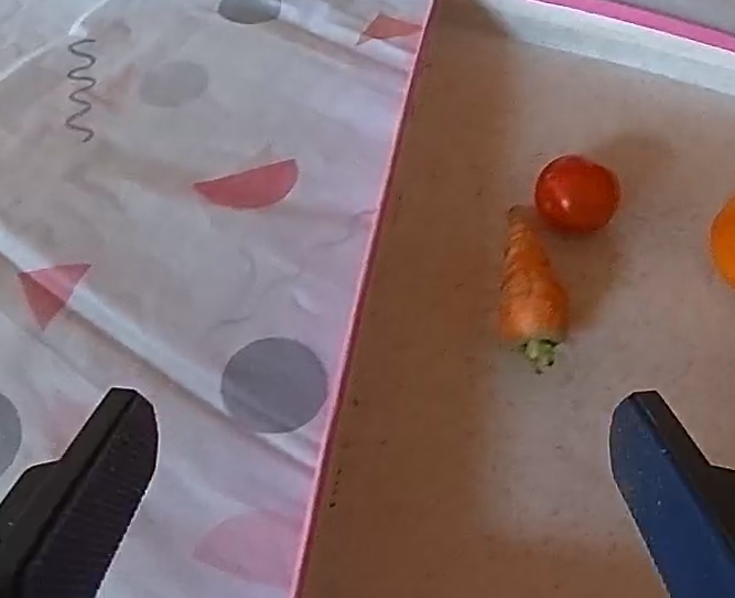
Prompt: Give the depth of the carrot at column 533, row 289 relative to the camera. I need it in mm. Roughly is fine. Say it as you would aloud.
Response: one hundred ninety-seven millimetres

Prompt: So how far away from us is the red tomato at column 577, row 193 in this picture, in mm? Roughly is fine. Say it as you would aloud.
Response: two hundred eighteen millimetres

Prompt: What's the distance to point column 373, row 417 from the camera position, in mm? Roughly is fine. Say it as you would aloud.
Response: one hundred ninety millimetres

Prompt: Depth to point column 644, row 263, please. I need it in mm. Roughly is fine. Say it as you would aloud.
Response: two hundred twenty-nine millimetres

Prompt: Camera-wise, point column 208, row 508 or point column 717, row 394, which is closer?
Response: point column 208, row 508

